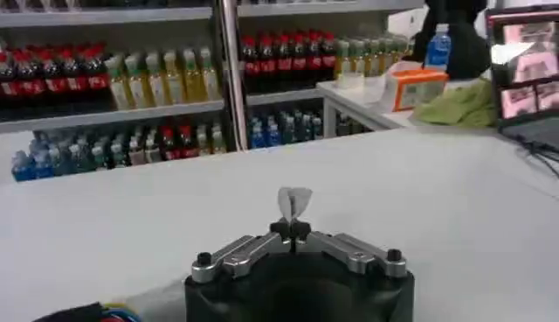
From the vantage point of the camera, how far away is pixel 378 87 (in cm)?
104.4

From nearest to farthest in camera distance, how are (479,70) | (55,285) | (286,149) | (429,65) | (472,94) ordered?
(55,285) < (286,149) < (472,94) < (429,65) < (479,70)

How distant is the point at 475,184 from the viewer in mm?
429

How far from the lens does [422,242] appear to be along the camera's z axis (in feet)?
1.06

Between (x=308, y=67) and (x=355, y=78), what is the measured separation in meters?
0.30

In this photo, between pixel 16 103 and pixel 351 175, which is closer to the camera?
pixel 351 175

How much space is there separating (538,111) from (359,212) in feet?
1.79

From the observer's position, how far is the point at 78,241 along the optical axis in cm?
34.9

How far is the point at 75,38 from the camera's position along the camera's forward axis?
1300 millimetres

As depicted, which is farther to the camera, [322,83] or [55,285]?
[322,83]

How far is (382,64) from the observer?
1.38m

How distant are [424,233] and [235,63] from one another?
0.94m

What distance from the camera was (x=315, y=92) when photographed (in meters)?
1.32

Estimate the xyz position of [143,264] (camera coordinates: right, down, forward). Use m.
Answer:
(-0.150, 0.106, 0.310)

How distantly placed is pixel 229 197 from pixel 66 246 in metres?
0.20

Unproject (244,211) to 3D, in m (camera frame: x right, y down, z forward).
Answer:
(-0.051, 0.061, 0.391)

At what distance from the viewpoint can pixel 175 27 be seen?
1.40 m

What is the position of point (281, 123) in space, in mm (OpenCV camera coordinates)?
(-7, -205, 1404)

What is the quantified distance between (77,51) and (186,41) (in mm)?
484

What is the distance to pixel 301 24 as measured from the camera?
4.923 feet

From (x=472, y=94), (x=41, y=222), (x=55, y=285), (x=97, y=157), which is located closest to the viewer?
(x=55, y=285)

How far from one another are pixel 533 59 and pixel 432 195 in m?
0.47

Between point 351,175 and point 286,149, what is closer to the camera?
point 351,175
